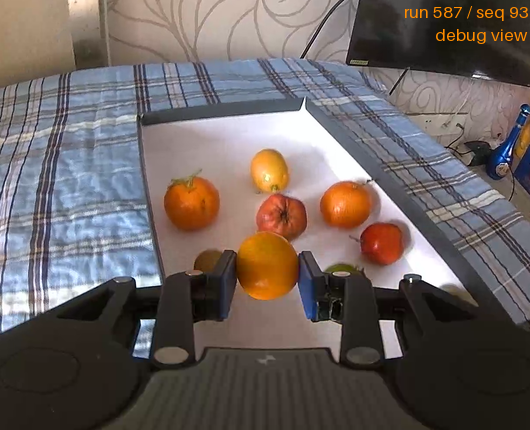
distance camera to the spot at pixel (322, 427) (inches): 1.8
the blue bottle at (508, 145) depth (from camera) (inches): 35.5
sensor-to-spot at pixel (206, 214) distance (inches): 8.5
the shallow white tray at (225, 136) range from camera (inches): 11.8
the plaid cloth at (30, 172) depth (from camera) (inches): 9.9
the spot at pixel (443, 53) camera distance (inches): 24.3
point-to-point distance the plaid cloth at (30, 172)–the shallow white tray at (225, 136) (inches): 7.9
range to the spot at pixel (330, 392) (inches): 2.1
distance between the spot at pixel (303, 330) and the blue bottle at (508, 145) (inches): 45.3
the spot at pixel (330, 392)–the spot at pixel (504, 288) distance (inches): 9.5
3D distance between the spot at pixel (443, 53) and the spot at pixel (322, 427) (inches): 32.3
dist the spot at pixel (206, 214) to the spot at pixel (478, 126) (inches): 47.1
